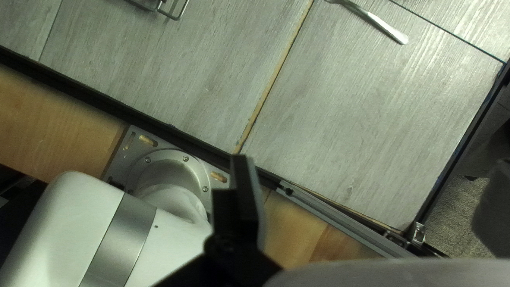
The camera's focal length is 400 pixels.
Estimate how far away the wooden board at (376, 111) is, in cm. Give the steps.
Real size ≈ 30.0 cm
Endpoints: (285, 62), (452, 152)
Size in the image = sqrt((452 - 285)^2 + (152 - 62)^2) = 190 px
Distance from the camera = focal length * real size / size in the image = 400 * 30.0 / 190 = 63.2 cm
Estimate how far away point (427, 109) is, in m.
0.608
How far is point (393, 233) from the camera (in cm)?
64.4
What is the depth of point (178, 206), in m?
0.361
